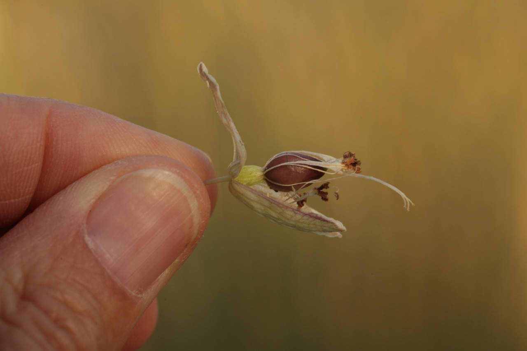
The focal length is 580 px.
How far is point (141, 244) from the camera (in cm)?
6.7
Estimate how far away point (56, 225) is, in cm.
6.5
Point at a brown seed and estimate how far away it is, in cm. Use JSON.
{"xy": [291, 172], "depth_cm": 7.2}
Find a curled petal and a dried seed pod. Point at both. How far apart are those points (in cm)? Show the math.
Curled petal: at (284, 210), depth ≈ 7.2 cm
Dried seed pod: at (286, 179), depth ≈ 7.3 cm
Gap across the image ≈ 0.4 cm
Depth gap = 7.3 - 7.2 = 0.1 cm
Total distance = √(gap across the image² + depth gap²) = √(0.4² + 0.1²) = 0.4 cm
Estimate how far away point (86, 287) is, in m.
0.063
